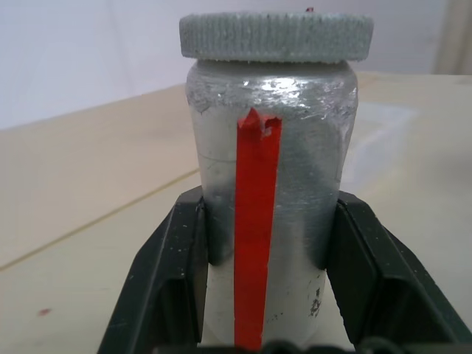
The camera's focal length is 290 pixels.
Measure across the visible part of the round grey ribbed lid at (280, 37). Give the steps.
Real span ≈ 4.3 cm
Endpoints: (180, 35), (371, 39)
Span in pixels = √((371 - 180)² + (39 - 35)²) = 191 px
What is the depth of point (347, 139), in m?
0.072
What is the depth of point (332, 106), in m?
0.065
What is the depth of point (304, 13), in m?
0.059
